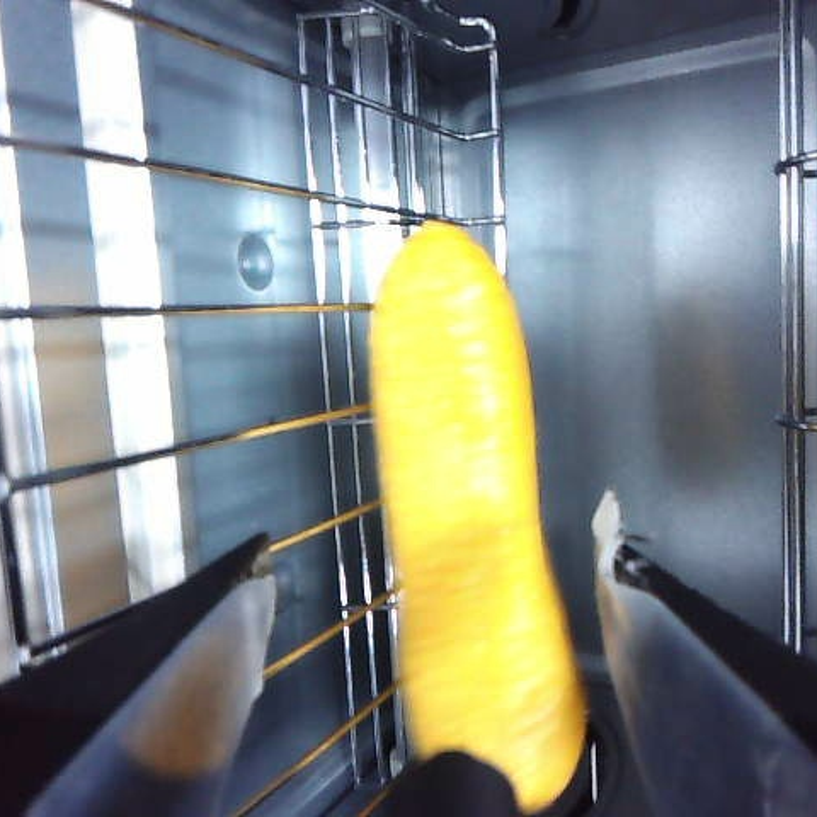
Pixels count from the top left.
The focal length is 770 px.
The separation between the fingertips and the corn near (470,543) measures 0.8 centimeters.
